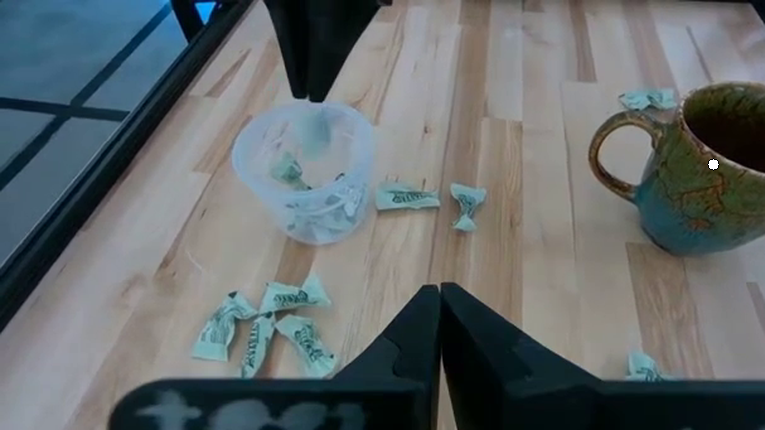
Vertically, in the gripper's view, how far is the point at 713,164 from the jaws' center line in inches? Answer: 0.3 up
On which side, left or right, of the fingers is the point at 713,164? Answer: right
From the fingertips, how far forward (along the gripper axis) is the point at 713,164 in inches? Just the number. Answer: 6.3
